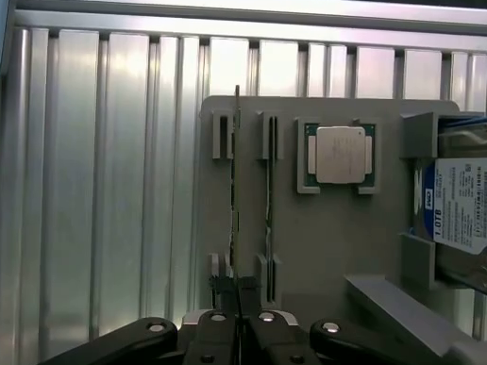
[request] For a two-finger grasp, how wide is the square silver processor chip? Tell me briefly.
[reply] 3.7 cm wide.
